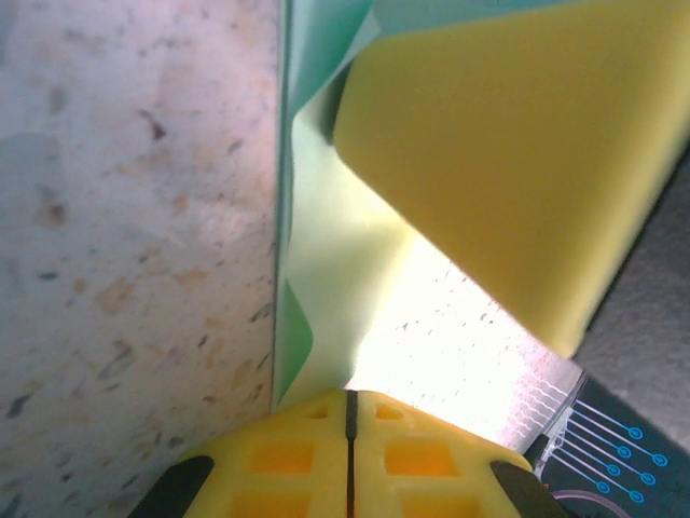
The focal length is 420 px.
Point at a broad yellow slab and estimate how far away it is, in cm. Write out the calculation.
Location: (518, 162)
Opposite edges: (361, 179), (666, 179)
Apparent span = 666 − 361 = 305 px
Actual span ≈ 3.2 cm
Depth = focal length × actual span / apparent span = 420 × 3.2 / 305 = 4.4 cm
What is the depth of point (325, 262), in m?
0.071
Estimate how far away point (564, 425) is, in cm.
65.8
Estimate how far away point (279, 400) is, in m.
0.078
